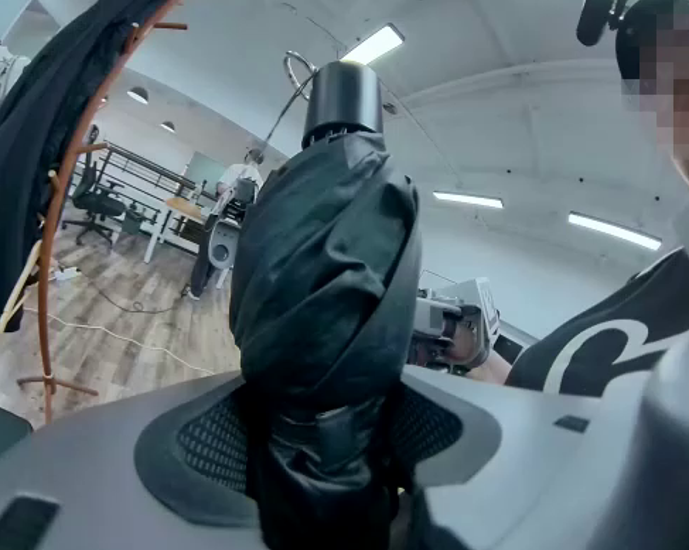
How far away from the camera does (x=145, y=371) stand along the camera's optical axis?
0.878 meters

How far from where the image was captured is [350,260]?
79 mm

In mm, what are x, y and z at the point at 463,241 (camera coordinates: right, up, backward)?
(2483, 683, -4199)

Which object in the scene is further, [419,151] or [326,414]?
[419,151]

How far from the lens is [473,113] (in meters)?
2.111

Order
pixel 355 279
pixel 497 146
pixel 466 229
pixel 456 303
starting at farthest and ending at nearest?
pixel 466 229 > pixel 497 146 > pixel 456 303 > pixel 355 279

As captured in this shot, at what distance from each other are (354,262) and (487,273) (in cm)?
476.5

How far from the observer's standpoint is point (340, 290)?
0.252 ft

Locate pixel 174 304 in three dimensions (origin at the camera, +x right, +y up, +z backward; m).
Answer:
(-1.571, -0.298, -1.619)

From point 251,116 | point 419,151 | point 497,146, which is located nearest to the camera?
point 497,146

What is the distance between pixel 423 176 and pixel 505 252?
2.221 m

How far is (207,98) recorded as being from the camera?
226.7cm

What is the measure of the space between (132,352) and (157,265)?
1.553 m

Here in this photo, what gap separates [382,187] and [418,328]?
5.51 inches

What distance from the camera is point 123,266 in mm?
1481

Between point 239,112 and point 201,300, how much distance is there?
2981 mm

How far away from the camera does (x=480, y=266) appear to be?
398.6 centimetres

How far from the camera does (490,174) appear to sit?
2.936m

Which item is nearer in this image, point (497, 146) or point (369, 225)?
point (369, 225)

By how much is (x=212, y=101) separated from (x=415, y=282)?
4062 millimetres

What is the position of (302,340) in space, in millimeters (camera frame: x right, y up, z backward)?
(-16, -25, -78)

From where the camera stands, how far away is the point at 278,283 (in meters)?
0.079
